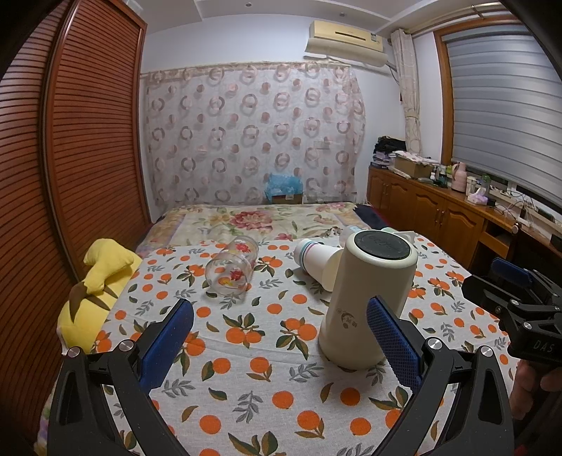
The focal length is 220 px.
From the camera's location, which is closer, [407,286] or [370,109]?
[407,286]

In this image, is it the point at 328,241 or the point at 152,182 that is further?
the point at 152,182

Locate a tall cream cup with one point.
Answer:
(365, 301)

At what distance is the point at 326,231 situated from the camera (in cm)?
111.4

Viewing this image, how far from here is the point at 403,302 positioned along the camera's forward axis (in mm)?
170

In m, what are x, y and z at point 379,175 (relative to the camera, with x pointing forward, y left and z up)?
(2.091, -1.066, 0.688)

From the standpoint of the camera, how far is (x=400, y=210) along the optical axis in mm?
1779

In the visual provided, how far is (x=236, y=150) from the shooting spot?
6.595 ft

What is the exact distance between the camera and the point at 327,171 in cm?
218.9

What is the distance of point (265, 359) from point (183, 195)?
7.301ft

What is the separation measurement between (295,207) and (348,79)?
1.622 metres

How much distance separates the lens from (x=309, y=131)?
201.6 centimetres

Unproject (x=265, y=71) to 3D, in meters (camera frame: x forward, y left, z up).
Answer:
(1.685, 0.154, 1.676)

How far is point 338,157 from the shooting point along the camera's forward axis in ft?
6.992

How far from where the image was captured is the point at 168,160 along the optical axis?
192.1 cm

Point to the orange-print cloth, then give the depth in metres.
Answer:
(245, 350), 0.226 metres

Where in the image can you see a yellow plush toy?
(94, 294)

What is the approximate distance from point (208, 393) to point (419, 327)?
0.912 ft

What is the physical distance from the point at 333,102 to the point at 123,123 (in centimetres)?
193.1

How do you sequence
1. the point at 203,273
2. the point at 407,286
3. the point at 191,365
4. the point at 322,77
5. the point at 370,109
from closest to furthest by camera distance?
the point at 407,286 → the point at 191,365 → the point at 203,273 → the point at 322,77 → the point at 370,109
